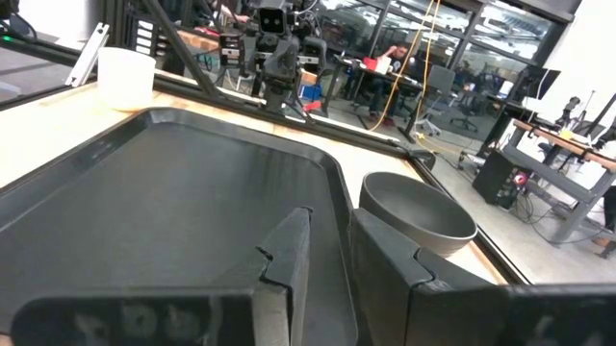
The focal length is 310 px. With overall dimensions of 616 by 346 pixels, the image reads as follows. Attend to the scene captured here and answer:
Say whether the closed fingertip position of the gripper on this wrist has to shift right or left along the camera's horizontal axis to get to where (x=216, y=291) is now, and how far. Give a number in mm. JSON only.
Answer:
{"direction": "left", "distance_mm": 21}

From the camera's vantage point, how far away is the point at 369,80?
399.9 cm

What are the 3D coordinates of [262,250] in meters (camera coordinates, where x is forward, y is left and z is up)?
(0.075, 0.010, -0.018)

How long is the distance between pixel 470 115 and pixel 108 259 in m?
4.694

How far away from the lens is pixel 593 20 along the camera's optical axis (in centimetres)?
339.8

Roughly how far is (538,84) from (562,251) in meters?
1.844

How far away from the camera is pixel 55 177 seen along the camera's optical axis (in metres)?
0.319

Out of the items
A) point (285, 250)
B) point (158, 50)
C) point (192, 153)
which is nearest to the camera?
point (285, 250)

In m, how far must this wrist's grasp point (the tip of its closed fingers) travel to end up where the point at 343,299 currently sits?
0.230

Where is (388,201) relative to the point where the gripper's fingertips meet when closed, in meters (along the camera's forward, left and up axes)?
(0.352, -0.111, -0.022)

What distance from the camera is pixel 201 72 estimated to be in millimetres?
705

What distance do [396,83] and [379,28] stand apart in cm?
69.4

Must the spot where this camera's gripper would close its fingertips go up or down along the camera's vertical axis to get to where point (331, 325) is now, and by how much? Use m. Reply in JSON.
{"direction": "down", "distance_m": 0.118}

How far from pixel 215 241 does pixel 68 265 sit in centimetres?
12.4

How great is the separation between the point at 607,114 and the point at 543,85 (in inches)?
32.97

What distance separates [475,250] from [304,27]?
480 millimetres

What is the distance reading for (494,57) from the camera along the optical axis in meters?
3.989

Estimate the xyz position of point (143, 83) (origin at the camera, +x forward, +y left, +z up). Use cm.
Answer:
(55.7, 28.9, 16.2)

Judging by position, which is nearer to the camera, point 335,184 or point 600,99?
point 335,184

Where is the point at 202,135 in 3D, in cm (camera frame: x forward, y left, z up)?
(55.0, 18.1, 6.6)

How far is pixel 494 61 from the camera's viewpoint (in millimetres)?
4005

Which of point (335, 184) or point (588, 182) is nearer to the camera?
point (335, 184)

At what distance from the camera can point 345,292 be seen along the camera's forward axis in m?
0.320

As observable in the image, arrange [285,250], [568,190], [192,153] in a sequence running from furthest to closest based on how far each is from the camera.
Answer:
[568,190] → [192,153] → [285,250]

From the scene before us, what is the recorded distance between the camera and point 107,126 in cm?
47.8

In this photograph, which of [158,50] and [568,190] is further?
[568,190]

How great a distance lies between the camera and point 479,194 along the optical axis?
3.312m
